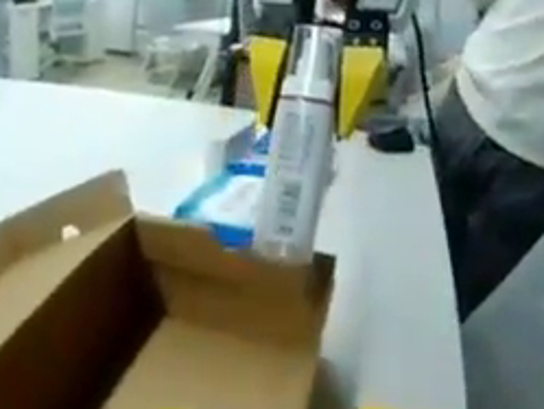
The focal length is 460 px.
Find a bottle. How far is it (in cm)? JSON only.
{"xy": [300, 138], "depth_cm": 22.2}
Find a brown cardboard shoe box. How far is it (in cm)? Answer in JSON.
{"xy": [92, 313], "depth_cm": 28.5}
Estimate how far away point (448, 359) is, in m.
0.357
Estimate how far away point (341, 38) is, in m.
0.227
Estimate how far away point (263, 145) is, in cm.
61.0
